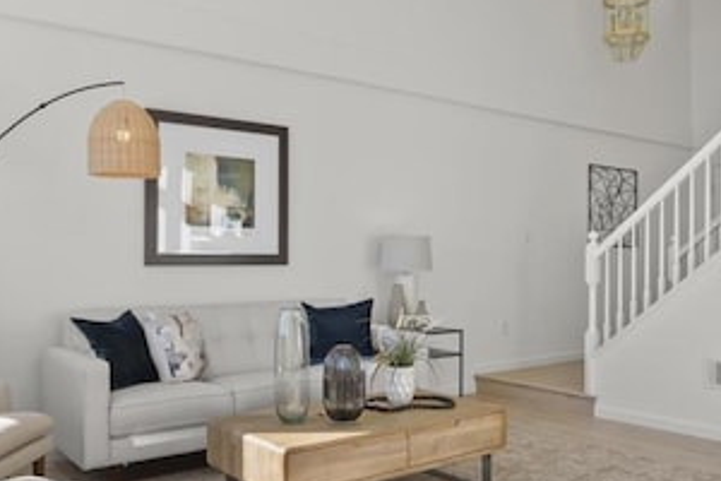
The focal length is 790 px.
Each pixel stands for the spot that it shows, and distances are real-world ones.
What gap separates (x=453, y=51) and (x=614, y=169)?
2.46m

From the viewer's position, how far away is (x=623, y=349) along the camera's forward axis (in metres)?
5.55

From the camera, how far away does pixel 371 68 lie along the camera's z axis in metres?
6.30

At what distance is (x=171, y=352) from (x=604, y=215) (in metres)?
5.03

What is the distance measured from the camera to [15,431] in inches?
140

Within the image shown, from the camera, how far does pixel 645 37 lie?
6400 mm

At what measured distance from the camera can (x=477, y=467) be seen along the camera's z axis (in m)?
4.31

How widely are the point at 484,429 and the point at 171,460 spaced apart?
1940 mm

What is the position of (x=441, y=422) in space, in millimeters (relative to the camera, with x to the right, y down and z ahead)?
(390, 866, 3691)

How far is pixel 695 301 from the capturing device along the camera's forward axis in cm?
507

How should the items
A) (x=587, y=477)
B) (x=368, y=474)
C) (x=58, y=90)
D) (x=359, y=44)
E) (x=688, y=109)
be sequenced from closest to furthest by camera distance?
(x=368, y=474)
(x=587, y=477)
(x=58, y=90)
(x=359, y=44)
(x=688, y=109)

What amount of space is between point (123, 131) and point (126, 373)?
1352 mm

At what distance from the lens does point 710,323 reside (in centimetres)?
499

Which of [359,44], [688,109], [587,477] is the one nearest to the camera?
[587,477]

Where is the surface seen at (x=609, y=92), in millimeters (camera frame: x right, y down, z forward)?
(2624, -1549, 8082)

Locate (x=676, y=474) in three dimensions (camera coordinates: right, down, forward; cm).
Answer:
(174, 129, 410)

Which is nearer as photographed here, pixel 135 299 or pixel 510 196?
pixel 135 299

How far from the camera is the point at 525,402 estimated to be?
249 inches

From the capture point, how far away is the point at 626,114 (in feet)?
27.0

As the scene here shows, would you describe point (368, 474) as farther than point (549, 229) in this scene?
No

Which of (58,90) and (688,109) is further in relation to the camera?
(688,109)

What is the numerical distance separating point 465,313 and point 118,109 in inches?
148

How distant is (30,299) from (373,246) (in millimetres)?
2548
